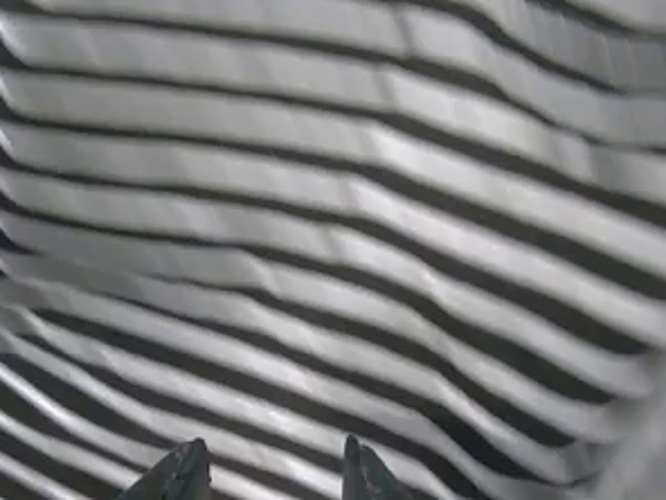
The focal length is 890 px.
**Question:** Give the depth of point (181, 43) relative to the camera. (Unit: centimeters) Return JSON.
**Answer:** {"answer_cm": 17.5}

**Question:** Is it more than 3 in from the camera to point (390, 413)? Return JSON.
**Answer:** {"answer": true}

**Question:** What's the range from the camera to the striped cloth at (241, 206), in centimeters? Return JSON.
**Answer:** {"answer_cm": 17.7}

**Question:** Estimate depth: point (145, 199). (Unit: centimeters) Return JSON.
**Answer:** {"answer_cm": 18.6}

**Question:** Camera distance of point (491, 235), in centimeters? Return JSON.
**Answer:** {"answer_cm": 15.8}

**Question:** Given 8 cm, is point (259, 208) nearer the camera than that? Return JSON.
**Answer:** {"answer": false}

